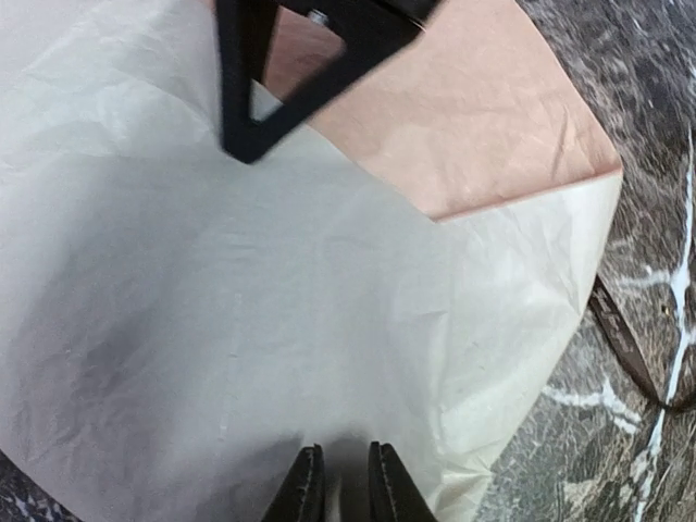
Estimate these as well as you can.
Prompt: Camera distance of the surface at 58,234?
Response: Its depth is about 0.118 m.

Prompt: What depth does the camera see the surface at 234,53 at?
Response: The camera is 0.104 m from the surface at 234,53.

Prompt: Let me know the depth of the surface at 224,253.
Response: Around 0.122 m.

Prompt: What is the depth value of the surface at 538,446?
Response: About 0.113 m.

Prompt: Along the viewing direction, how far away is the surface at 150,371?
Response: About 0.108 m.

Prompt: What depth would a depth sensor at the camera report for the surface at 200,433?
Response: The depth is 0.102 m.

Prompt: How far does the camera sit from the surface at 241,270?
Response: 0.120 m or so.

